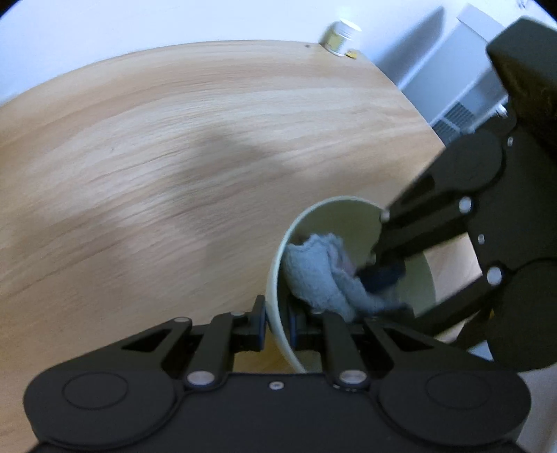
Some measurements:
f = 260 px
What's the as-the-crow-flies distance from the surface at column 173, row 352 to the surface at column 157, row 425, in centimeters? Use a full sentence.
Between the surface at column 173, row 352 and the surface at column 157, row 425, the distance is 3.2 centimeters.
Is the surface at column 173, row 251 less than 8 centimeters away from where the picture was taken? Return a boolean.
False
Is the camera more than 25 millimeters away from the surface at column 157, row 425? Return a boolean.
True
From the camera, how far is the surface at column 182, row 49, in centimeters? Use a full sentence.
The camera sees the surface at column 182, row 49 at a depth of 28.9 centimeters.
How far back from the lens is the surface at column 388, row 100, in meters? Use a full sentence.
In this image, the depth of the surface at column 388, row 100 is roughly 0.437 meters.
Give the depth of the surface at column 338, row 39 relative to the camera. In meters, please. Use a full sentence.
Looking through the camera, the surface at column 338, row 39 is about 0.403 meters away.
